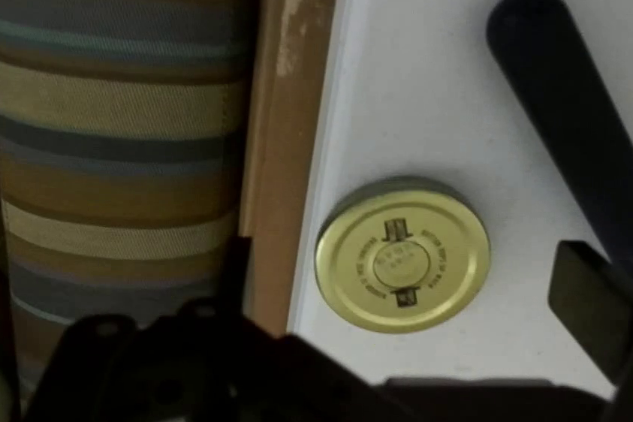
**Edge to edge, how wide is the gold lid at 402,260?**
It measures about 6.6 cm.

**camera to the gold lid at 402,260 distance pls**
Approximately 21.0 cm.

